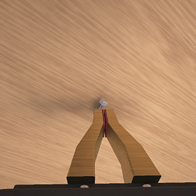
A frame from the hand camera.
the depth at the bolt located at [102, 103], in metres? 0.143 metres from the camera.
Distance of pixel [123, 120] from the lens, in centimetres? Depth: 17.0 centimetres.
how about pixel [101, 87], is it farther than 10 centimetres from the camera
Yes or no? Yes.
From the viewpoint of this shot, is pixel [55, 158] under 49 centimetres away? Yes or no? Yes.
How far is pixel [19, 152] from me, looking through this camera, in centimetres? It's roughly 19.6 centimetres from the lens.
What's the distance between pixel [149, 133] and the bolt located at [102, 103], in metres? Around 0.102 metres.
